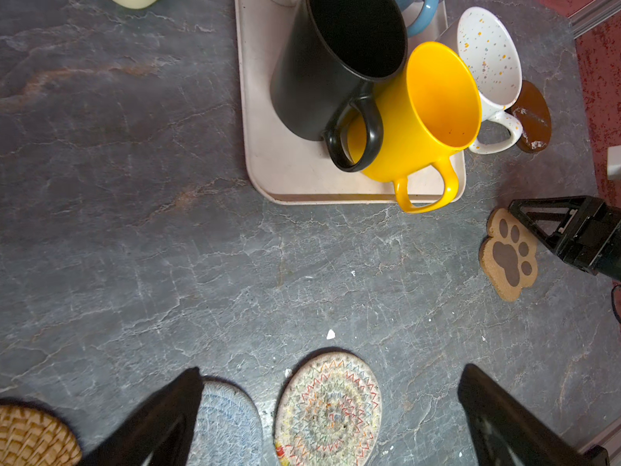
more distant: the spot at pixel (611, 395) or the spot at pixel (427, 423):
the spot at pixel (611, 395)
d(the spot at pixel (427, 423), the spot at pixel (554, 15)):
71.3 centimetres
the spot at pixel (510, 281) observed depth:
34.9 centimetres
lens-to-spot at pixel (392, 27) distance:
19.5 centimetres
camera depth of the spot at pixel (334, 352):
24.4 centimetres
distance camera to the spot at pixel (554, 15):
47.3 centimetres
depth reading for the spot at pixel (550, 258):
39.2 centimetres
